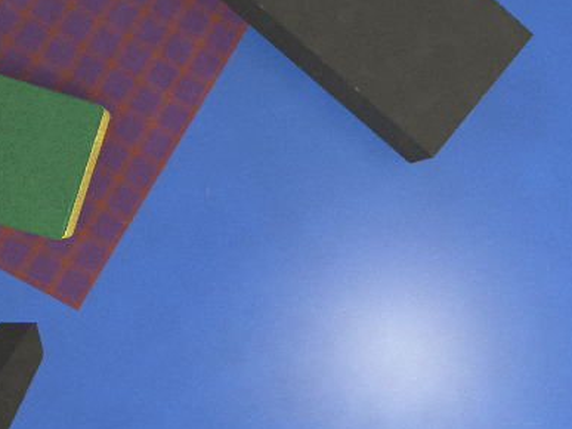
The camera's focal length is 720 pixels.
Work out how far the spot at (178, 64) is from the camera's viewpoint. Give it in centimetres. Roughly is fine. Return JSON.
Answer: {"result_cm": 39}
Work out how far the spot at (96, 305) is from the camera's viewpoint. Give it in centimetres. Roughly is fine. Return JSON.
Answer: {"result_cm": 39}
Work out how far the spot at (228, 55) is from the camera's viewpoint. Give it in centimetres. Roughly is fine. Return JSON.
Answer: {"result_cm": 40}
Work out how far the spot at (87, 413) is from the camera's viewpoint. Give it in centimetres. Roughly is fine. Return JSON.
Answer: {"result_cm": 39}
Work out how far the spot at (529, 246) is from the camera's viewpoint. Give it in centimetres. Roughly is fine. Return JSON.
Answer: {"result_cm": 41}
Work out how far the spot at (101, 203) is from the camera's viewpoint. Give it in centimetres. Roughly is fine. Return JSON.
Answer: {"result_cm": 39}
